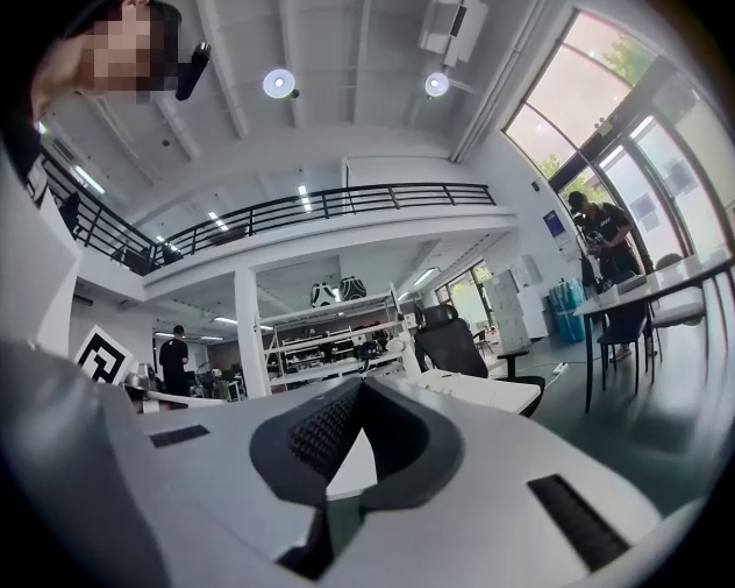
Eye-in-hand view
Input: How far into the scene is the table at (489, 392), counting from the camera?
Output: about 47 centimeters
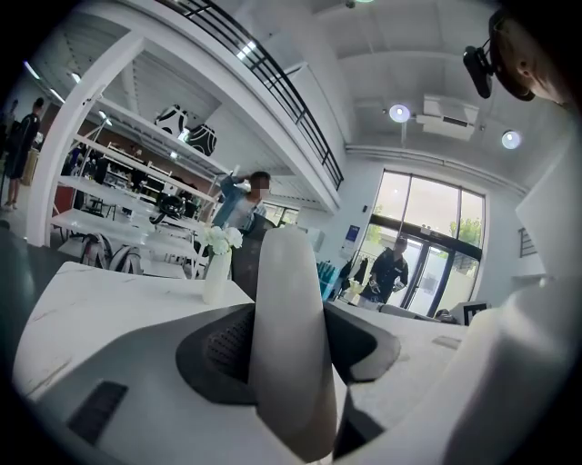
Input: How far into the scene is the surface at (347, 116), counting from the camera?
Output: about 341 centimeters
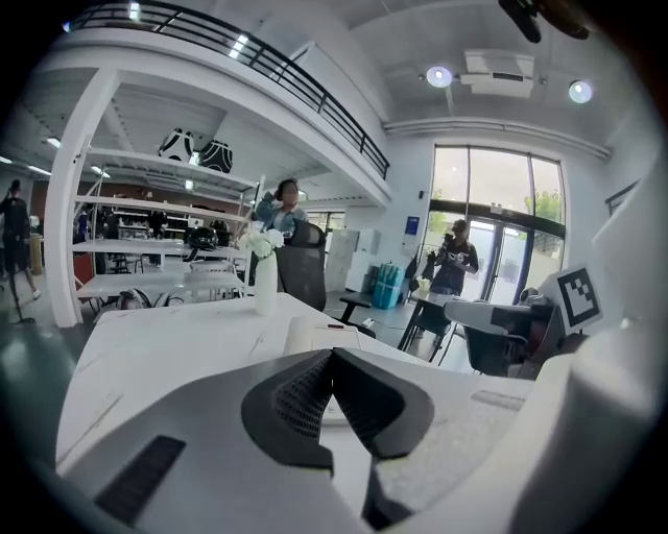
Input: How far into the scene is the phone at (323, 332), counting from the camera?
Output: about 33 centimeters
